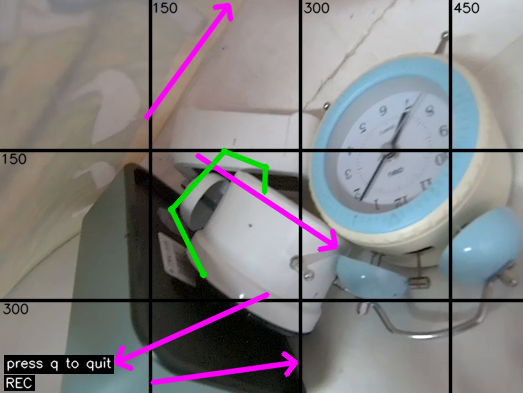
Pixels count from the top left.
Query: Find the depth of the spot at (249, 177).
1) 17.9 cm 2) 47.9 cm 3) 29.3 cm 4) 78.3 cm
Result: 1
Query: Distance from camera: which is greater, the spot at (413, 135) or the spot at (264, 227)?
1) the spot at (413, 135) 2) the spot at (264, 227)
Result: 2
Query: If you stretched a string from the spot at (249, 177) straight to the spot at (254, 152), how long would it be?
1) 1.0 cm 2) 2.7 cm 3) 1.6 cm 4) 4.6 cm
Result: 2
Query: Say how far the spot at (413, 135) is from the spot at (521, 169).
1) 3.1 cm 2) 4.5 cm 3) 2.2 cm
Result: 2
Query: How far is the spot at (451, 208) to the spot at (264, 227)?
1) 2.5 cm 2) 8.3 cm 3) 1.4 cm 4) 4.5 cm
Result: 2
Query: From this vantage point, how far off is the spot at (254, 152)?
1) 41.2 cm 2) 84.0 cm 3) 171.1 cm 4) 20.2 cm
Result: 4
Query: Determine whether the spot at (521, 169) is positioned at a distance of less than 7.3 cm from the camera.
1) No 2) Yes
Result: 1
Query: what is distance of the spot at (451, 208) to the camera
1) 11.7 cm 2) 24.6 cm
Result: 1
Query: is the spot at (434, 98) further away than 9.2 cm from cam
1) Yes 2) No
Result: 1
